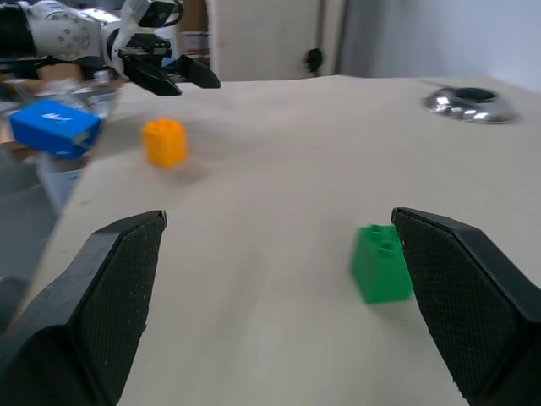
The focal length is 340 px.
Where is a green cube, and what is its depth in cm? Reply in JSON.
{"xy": [380, 274], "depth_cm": 19.5}
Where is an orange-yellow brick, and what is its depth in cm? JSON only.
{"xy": [164, 135], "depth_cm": 32.6}
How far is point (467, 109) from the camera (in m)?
0.506
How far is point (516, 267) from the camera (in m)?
0.064
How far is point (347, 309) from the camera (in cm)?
20.8
